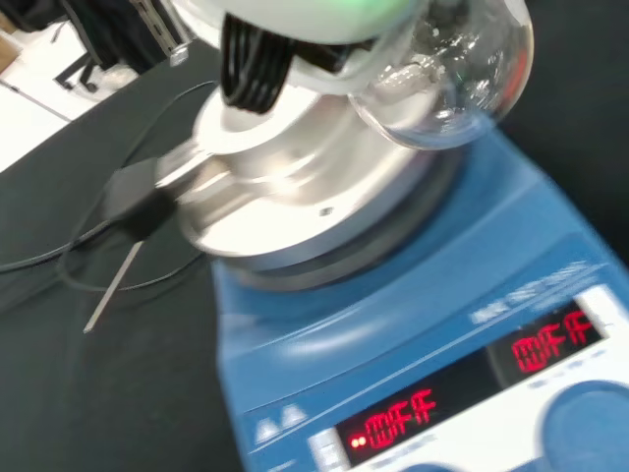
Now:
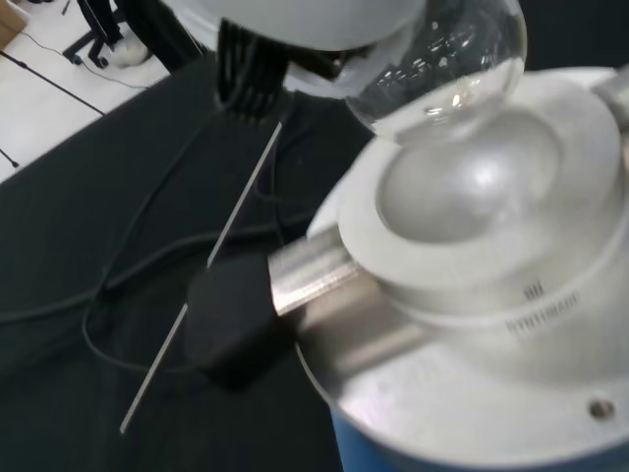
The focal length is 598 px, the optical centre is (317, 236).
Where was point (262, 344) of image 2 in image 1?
[154, 206]
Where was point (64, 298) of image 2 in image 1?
[45, 254]
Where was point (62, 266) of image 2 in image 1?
[44, 232]
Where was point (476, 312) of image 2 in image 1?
[269, 170]
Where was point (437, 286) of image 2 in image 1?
[243, 153]
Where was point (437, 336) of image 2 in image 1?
[259, 194]
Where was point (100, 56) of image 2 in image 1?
[90, 82]
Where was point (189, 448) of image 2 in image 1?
[135, 338]
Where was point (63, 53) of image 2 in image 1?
[55, 79]
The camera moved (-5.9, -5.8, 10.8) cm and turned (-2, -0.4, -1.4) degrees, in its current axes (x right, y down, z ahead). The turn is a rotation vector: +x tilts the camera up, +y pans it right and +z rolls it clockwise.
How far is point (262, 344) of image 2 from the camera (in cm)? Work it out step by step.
Same point in image 1: (154, 206)
Lens distortion: small
With the camera's turn undone = (154, 206) rotated by (2, 0.4, 1.4) degrees = (159, 181)
Parallax in y = 181 − 344 = -163 px
Pixels from centre = 181 − 236 = -55 px
Depth = (focal length × move down − pixels from centre × move ahead) ÷ parallax = (598 × (-5.8) − (-55) × 10.8) ÷ (-163) = (-3468.4 − (-594)) ÷ (-163) = -2874.4 ÷ (-163) = 17.6 cm
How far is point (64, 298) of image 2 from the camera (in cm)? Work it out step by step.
Same point in image 1: (45, 254)
Lens distortion: small
With the camera's turn undone = (45, 254) rotated by (2, 0.4, 1.4) degrees = (50, 227)
Parallax in y = 227 − 298 = -71 px
Pixels from centre = 227 − 236 = -9 px
Depth = (focal length × move down − pixels from centre × move ahead) ÷ parallax = (598 × (-5.8) − (-9) × 10.8) ÷ (-71) = (-3468.4 − (-97.2)) ÷ (-71) = -3371.2 ÷ (-71) = 47.5 cm
